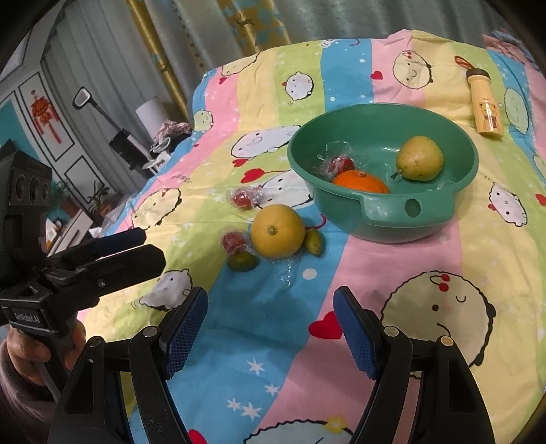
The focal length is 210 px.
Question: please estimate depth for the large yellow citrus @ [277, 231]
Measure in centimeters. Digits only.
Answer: 18.0

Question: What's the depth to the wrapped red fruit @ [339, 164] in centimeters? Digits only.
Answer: 23.4

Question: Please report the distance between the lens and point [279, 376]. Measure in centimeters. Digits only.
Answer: 13.3

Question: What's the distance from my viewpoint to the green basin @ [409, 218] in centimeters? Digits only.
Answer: 11.3

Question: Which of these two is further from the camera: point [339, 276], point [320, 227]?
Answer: point [320, 227]

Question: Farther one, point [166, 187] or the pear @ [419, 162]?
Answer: point [166, 187]

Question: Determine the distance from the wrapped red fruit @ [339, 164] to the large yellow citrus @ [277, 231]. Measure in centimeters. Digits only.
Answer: 12.5

